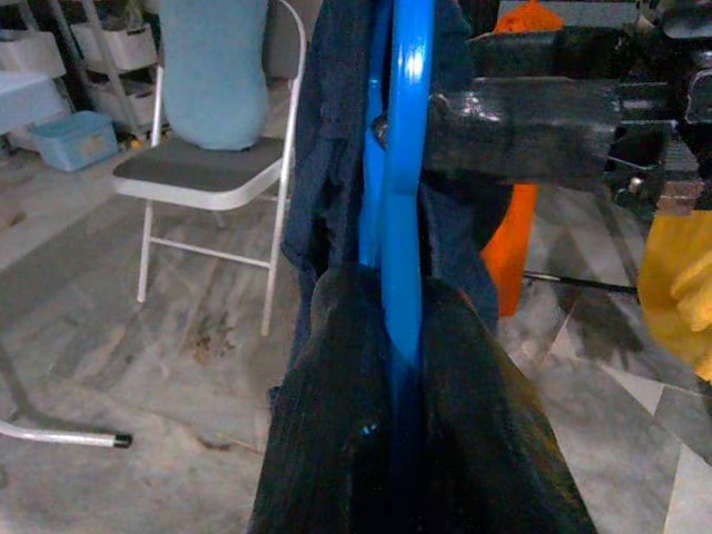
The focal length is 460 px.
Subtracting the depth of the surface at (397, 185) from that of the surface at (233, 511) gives 74 centimetres.
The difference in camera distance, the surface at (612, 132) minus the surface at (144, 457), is -80 centimetres.
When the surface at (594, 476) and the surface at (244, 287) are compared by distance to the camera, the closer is the surface at (594, 476).
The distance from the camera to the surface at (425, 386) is 7 centimetres.
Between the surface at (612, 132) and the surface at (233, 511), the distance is 92 centimetres.
